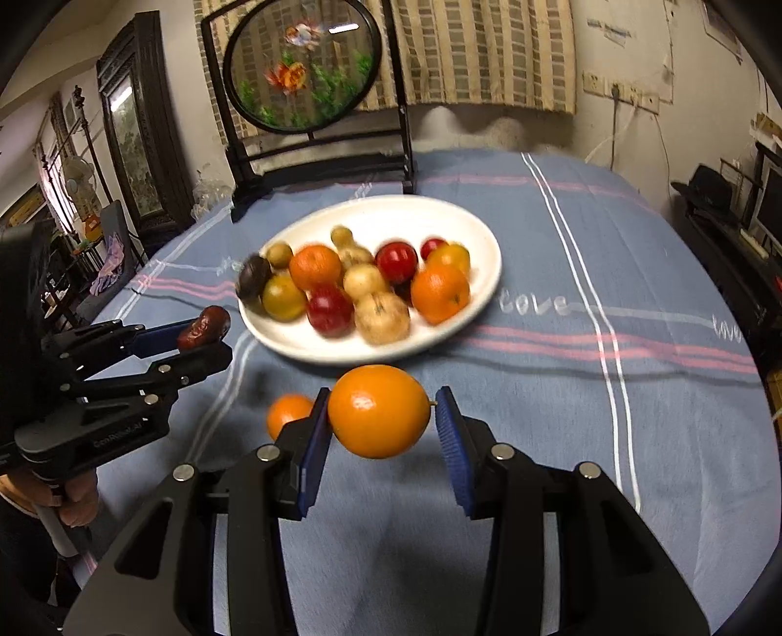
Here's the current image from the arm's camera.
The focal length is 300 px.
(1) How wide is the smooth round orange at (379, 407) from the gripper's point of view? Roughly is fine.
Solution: About 0.04m across.
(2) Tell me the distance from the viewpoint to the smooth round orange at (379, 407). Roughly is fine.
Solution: It's roughly 0.10m from the lens.
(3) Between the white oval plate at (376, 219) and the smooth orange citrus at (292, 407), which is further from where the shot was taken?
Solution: The white oval plate is further.
